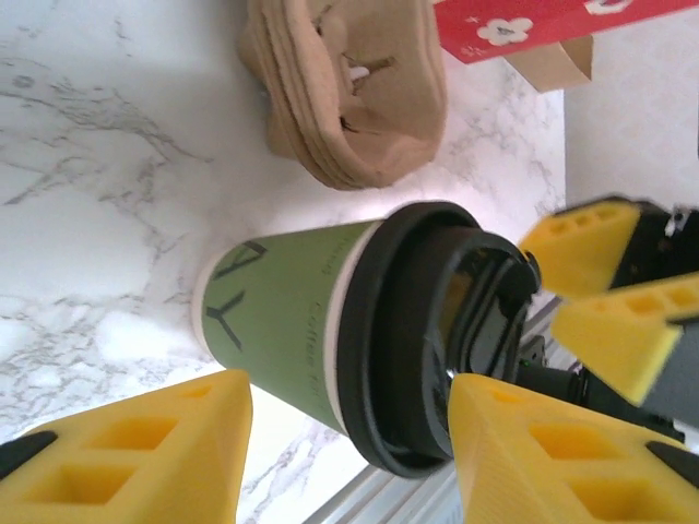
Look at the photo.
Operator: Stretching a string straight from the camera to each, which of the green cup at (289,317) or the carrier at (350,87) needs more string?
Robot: the carrier
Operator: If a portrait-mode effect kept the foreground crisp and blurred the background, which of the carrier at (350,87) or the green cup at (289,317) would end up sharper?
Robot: the green cup
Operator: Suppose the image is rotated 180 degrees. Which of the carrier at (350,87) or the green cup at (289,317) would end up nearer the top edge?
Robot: the green cup
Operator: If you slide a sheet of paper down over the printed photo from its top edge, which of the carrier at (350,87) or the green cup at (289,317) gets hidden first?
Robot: the carrier
